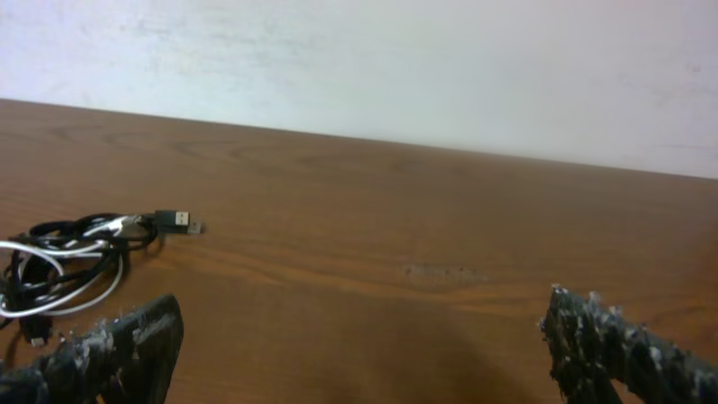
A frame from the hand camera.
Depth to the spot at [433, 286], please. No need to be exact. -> 34 centimetres
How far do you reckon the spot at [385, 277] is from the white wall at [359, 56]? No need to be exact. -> 34 centimetres
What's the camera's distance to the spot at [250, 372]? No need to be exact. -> 25 centimetres
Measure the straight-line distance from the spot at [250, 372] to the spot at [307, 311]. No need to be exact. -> 7 centimetres
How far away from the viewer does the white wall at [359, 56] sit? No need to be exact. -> 53 centimetres
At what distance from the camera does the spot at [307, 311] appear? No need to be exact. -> 30 centimetres
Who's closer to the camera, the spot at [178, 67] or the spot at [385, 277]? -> the spot at [385, 277]
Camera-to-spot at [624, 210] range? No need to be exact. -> 48 centimetres
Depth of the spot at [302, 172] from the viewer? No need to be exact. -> 50 centimetres
